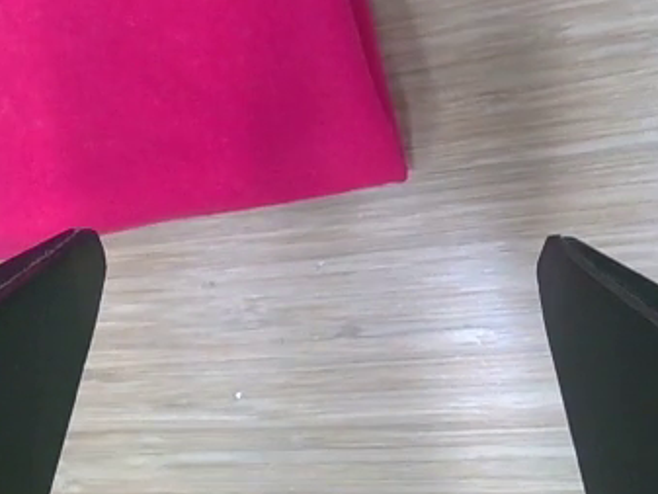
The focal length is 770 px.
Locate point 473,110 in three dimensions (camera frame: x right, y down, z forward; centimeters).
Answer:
(4.3, -4.1, 22.7)

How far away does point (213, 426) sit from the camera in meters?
0.285

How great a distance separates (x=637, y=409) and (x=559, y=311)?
0.037 m

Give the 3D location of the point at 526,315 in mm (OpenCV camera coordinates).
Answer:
(61, 21, 241)

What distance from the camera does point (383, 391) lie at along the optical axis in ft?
0.859

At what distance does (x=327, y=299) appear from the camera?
10.16 inches

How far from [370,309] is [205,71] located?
9.3 centimetres

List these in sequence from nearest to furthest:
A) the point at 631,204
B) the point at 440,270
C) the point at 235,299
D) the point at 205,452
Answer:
the point at 631,204
the point at 440,270
the point at 235,299
the point at 205,452

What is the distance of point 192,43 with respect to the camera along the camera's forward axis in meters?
0.232

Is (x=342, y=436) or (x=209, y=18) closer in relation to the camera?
(x=209, y=18)

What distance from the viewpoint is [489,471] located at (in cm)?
26.0

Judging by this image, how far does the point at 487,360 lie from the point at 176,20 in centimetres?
14.5

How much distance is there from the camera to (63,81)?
0.787 ft

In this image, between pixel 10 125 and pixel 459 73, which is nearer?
pixel 459 73

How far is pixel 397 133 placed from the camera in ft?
0.755

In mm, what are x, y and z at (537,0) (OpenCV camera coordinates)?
(60, -71, 213)

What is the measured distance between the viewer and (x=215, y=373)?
279mm

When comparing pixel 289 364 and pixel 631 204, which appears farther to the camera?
pixel 289 364

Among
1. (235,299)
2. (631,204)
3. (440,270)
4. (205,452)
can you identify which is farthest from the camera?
(205,452)

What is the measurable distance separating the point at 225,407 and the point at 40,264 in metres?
0.167

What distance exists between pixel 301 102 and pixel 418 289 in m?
0.071

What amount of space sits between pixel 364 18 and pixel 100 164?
97 millimetres

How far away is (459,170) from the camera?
23.4 centimetres
